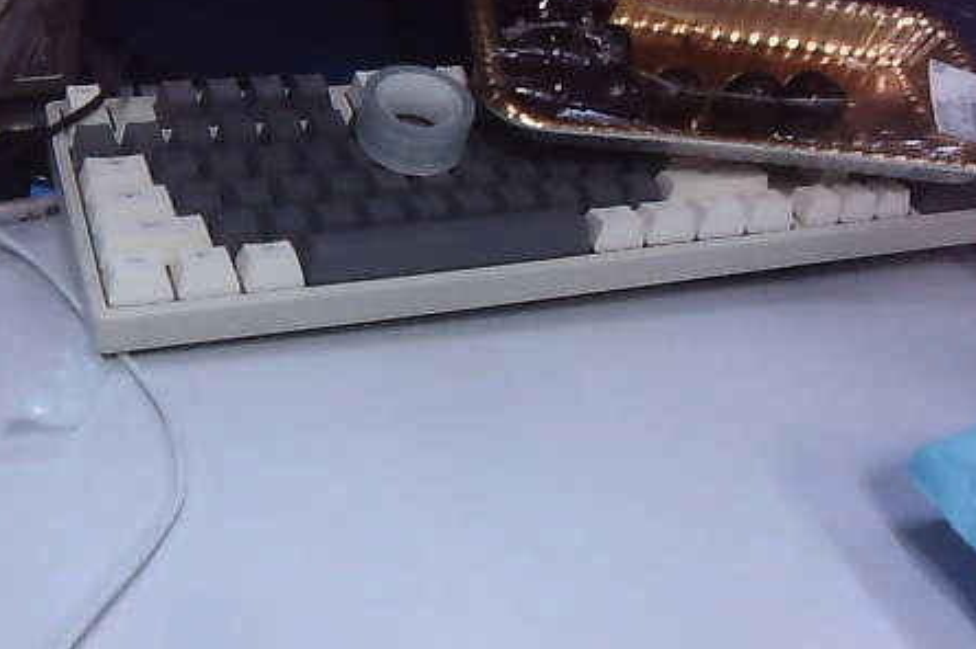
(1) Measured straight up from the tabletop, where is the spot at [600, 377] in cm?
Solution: Its height is 0.0 centimeters.
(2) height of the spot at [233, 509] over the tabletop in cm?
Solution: Its height is 0.0 centimeters.
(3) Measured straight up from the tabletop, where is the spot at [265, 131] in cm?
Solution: Its height is 4.7 centimeters.
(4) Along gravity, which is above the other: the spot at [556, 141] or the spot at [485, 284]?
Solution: The spot at [556, 141] is higher.
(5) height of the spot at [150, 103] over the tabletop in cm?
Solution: It's 4.6 centimeters up.
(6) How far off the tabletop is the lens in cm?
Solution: It's 21.3 centimeters up.
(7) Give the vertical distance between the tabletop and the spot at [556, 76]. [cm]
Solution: Its height is 6.8 centimeters.
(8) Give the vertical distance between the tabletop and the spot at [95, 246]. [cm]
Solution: It's 2.6 centimeters up.
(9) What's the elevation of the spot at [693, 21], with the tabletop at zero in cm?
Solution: It's 7.1 centimeters up.
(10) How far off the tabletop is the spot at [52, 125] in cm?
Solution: Its height is 4.0 centimeters.
